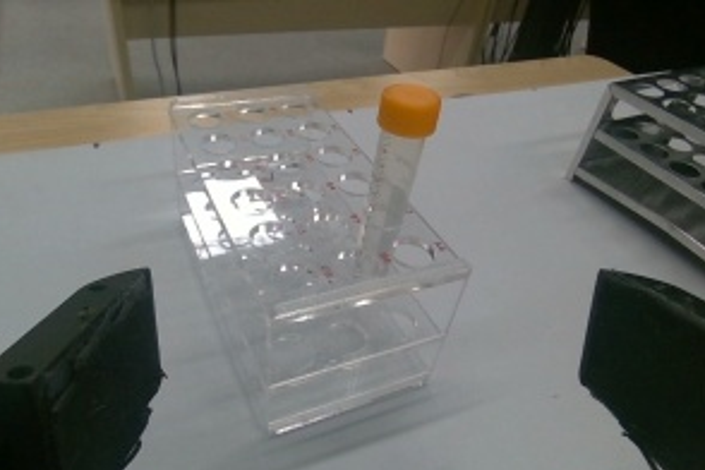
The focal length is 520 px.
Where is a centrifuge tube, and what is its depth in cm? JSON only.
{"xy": [411, 101], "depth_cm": 17.4}
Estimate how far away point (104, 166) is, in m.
0.344
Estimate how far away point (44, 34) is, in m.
2.239
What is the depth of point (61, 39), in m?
2.224
